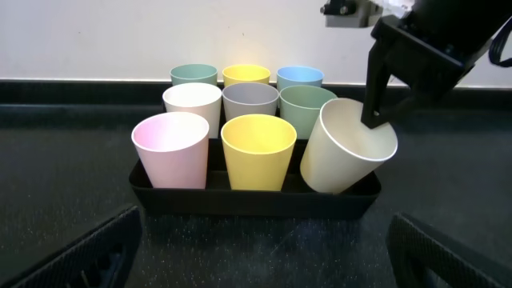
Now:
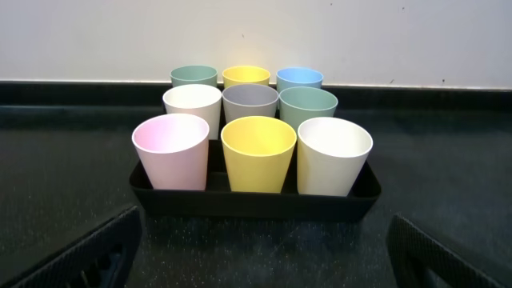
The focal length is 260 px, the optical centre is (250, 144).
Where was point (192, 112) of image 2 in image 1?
[192, 110]
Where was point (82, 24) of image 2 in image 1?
[81, 22]
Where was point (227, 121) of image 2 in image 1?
[227, 119]
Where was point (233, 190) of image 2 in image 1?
[233, 188]
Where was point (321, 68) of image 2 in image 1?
[321, 67]
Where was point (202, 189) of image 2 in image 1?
[203, 187]
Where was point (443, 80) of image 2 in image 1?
hidden
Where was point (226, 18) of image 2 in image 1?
[226, 16]
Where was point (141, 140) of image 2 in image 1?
[140, 138]
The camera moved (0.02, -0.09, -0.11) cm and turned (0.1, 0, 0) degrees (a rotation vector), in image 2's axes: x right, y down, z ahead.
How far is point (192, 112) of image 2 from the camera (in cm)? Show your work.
In image 1: (192, 110)
Lens distortion: small
With the camera's turn undone = (192, 110) rotated by (-0.1, 0, 0) degrees = (192, 110)
Disparity in y = 110 - 112 = -2 px, too small to triangulate
Estimated depth ≈ 31.3 cm
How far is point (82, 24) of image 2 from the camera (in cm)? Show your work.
In image 1: (81, 22)
Lens distortion: small
With the camera's turn undone = (81, 22) rotated by (-0.1, 0, 0) degrees = (81, 23)
Disparity in x = 81 - 82 = -1 px, too small to triangulate
Estimated depth ≈ 42.1 cm
